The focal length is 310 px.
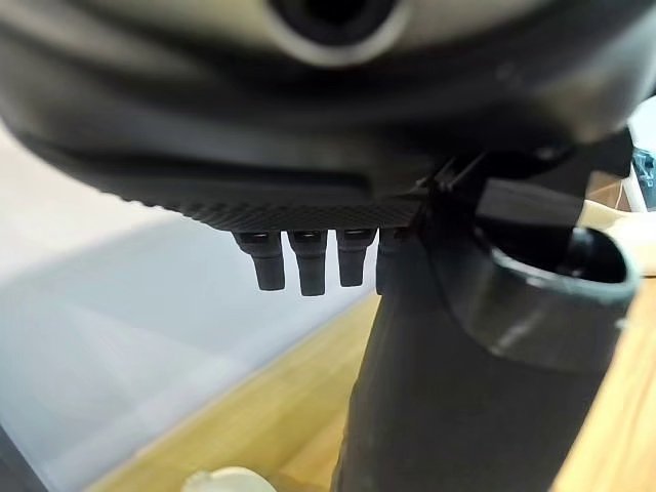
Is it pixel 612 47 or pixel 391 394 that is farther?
pixel 391 394

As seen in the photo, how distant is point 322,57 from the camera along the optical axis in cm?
4.4

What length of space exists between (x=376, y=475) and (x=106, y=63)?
0.326 ft

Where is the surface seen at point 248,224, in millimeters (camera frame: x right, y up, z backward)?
(-25, 9, -83)

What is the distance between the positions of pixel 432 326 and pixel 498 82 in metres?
0.04

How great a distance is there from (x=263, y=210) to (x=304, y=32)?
1.54 inches

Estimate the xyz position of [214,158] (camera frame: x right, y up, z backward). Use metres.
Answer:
(-0.022, 0.018, -0.055)

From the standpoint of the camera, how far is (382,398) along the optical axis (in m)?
0.07

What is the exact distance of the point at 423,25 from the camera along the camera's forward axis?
0.04m

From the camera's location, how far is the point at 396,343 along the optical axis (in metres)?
0.07

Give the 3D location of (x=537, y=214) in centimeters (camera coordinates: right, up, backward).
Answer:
(3.5, 0.8, -5.6)

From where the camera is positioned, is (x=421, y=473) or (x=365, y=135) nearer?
(x=365, y=135)

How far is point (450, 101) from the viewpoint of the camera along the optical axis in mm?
49

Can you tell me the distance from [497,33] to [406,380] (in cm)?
6.2

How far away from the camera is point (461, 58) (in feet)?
0.15

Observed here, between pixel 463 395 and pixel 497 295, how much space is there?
0.073ft

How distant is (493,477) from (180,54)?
0.10 meters

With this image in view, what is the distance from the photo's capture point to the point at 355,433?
84mm

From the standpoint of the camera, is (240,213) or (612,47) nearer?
(612,47)

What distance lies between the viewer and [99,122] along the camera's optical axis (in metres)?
0.05

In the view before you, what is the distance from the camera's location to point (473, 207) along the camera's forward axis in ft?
0.18
